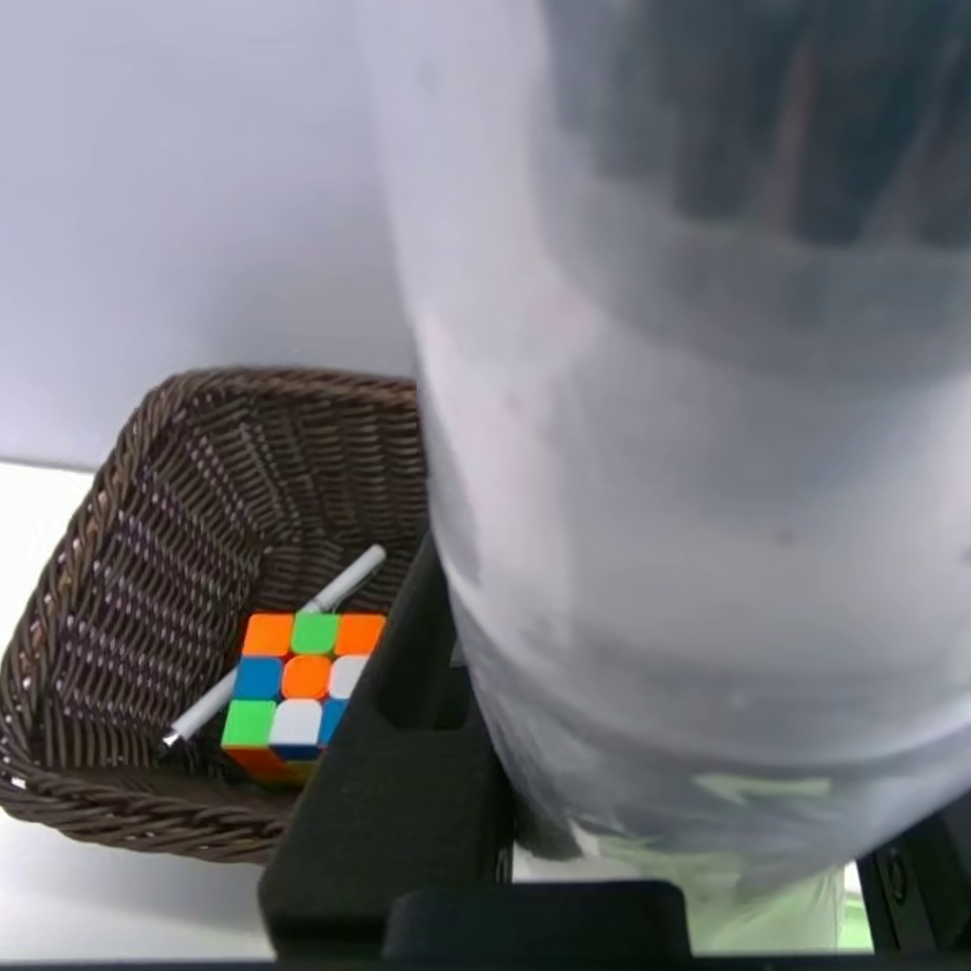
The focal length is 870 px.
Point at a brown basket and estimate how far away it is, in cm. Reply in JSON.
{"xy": [64, 646], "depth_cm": 32.7}
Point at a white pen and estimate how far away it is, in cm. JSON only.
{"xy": [341, 587], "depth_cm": 42.4}
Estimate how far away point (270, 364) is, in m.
0.399
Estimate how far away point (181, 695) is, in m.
0.385
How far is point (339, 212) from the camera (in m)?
0.326
